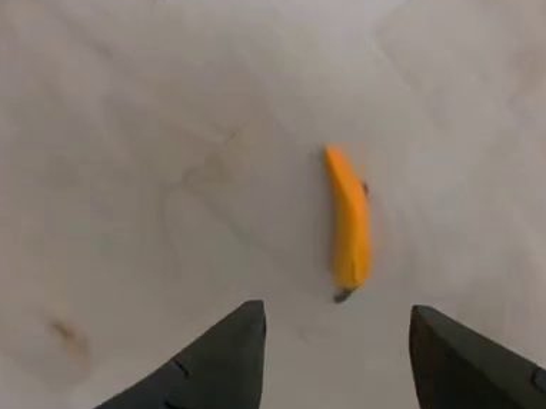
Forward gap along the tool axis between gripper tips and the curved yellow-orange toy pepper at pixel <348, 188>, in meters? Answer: 0.065 m along the approach axis.
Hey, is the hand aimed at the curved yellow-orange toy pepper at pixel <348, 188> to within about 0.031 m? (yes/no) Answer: Yes.
